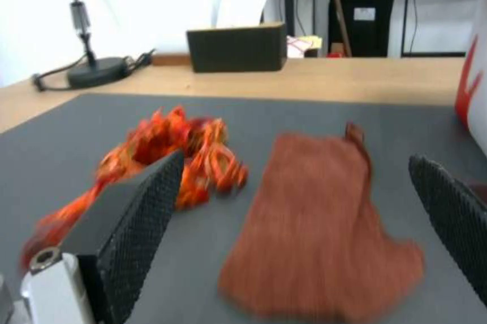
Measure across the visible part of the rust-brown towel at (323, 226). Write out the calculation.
Actual span ≈ 15.4 cm
Edge pixels: (254, 198), (423, 268)
Apparent span = √((423 − 254)² + (268 − 198)²) = 183 px
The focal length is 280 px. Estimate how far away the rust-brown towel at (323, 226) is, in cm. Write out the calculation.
Distance = focal length × actual span / apparent span = 280 × 15.4 / 183 = 23.6 cm
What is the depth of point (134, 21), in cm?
83.0
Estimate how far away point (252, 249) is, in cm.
22.2
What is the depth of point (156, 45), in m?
0.82
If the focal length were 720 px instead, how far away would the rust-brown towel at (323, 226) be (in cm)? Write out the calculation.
Distance = focal length × actual span / apparent span = 720 × 15.4 / 183 = 60.6 cm
